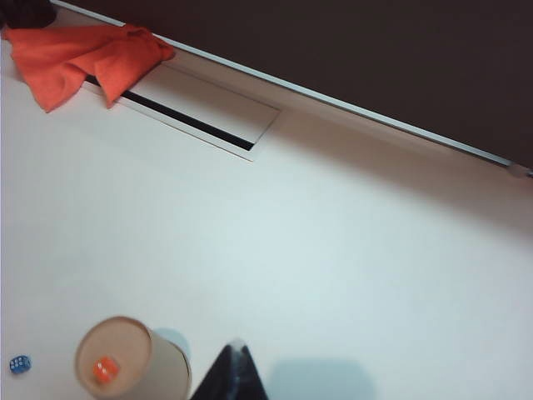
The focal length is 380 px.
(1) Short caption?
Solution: Cup, dice and cloth on a white table
(2) Checking alignment with the cup located at 134,370: does the arm go left or right?
Solution: left
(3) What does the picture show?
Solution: A white tabletop holds a pale cup with a small orange cube at it, a small blue die and a crumpled red-orange cloth, with a dark gripper tip at the bottom edge.
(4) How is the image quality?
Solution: Slightly soft and grainy, with uneven lighting
